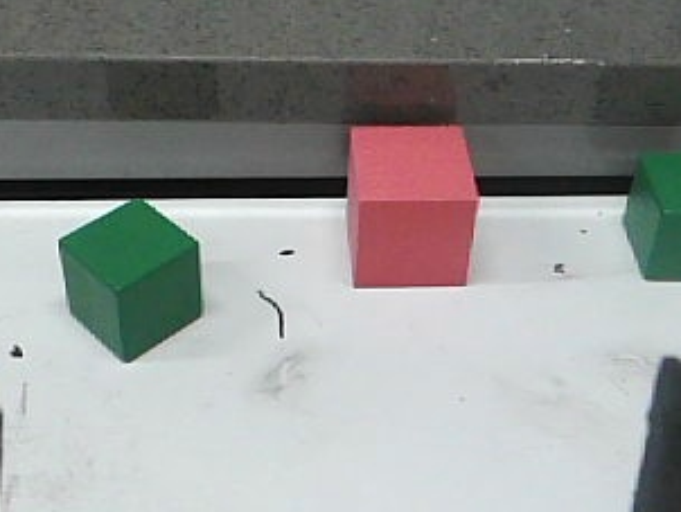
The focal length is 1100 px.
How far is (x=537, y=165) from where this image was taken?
62.4cm

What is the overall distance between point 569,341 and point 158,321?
202 mm

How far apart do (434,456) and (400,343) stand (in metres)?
0.07

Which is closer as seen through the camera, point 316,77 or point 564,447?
point 564,447

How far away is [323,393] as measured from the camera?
1.722 ft

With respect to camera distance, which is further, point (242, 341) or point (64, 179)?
point (64, 179)

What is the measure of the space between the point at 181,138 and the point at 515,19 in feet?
0.64

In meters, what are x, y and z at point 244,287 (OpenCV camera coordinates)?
(-0.049, 0.016, 0.574)

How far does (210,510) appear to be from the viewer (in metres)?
0.48

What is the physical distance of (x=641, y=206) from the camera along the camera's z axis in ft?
1.93

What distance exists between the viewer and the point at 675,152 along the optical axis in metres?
0.59

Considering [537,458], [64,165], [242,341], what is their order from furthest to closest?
[64,165], [242,341], [537,458]

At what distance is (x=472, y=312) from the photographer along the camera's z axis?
0.57 meters

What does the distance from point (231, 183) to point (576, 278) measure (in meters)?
0.20

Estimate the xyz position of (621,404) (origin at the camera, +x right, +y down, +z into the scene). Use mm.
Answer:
(131, 69, 527)

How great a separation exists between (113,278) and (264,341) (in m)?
0.08

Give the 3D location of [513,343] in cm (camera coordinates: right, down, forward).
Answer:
(8.5, 4.3, 55.2)

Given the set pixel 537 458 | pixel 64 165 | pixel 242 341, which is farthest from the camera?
pixel 64 165

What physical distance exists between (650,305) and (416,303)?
0.398 ft

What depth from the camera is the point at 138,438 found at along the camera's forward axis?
503mm

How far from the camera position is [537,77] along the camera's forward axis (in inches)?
22.70

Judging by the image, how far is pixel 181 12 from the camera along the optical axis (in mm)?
591
